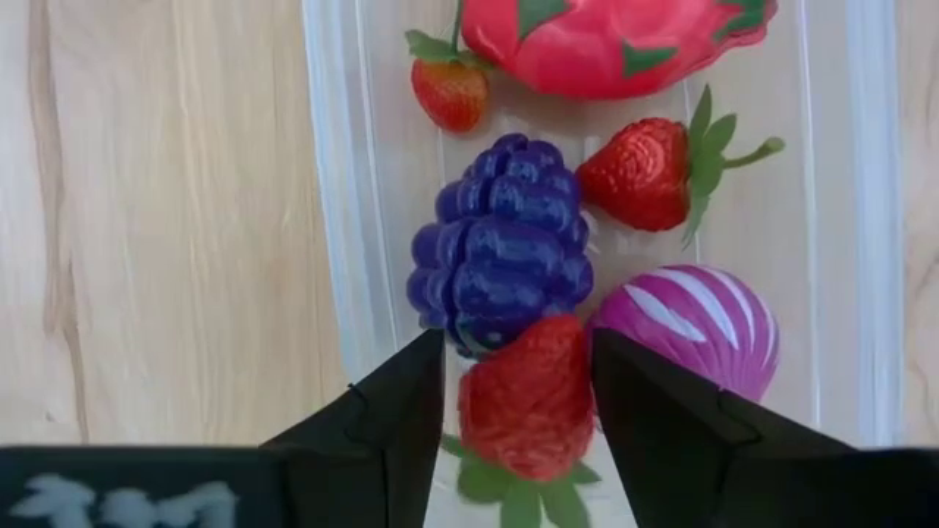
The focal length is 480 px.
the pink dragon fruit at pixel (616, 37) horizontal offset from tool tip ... 22 millimeters to the right
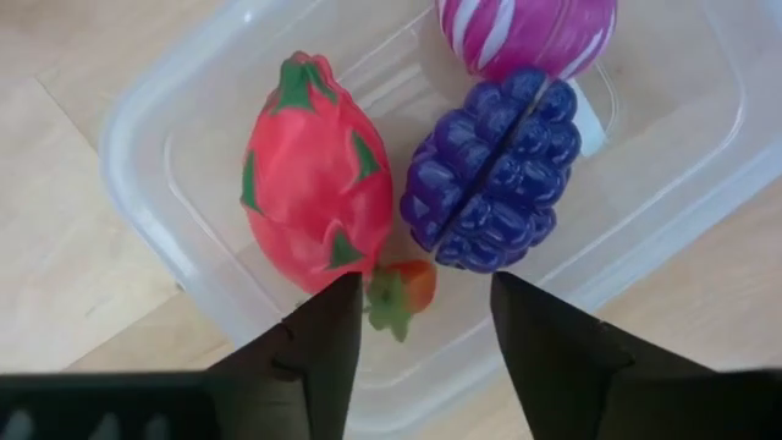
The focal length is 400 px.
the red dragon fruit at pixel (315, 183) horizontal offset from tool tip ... 31 millimeters to the left
